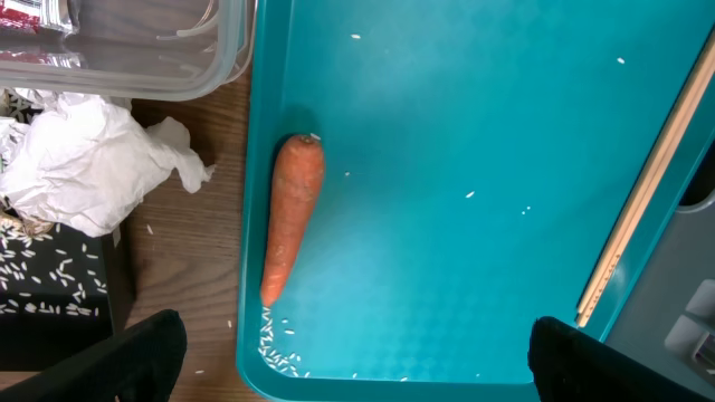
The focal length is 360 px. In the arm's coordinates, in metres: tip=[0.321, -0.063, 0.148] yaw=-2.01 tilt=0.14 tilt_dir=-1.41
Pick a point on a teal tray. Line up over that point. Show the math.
Teal tray: pixel (485, 105)
Going straight down, the gripper lands at: (329, 166)
Offset right in the picture ≈ 0.099 m
Offset up in the picture ≈ 0.039 m
Picture right, in the arm's axes = (cos(yaw), sin(yaw)) = (cos(-2.01), sin(-2.01)) = (-0.425, -0.905)
Picture up, in the arm's axes = (-sin(yaw), cos(yaw)) = (0.905, -0.425)
Move = offset right × picture right + offset up × picture up = 0.099 × (-0.425, -0.905) + 0.039 × (0.905, -0.425) = (-0.007, -0.106) m
Goal = tip + move = (0.321, -0.063) + (-0.007, -0.106) = (0.314, -0.169) m
Length of the move = √((-0.007)² + (-0.106)²) = 0.106 m
Lined up before moving (within 0.02 m)? 0.106 ≥ 0.02, so no
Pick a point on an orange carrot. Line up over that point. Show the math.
Orange carrot: pixel (298, 171)
Going straight down, the gripper lands at: (329, 166)
Offset right in the picture ≈ -0.019 m
Offset up in the picture ≈ 0.005 m
Picture right, in the arm's axes = (cos(yaw), sin(yaw)) = (cos(-2.01), sin(-2.01)) = (-0.425, -0.905)
Picture up, in the arm's axes = (-sin(yaw), cos(yaw)) = (0.905, -0.425)
Move = offset right × picture right + offset up × picture up = -0.019 × (-0.425, -0.905) + 0.005 × (0.905, -0.425) = (0.013, 0.015) m
Goal = tip + move = (0.321, -0.063) + (0.013, 0.015) = (0.334, -0.048) m
Length of the move = √(0.013² + 0.015²) = 0.01985 m
Lined up before moving (within 0.02 m)? 0.01985 < 0.02, so yes
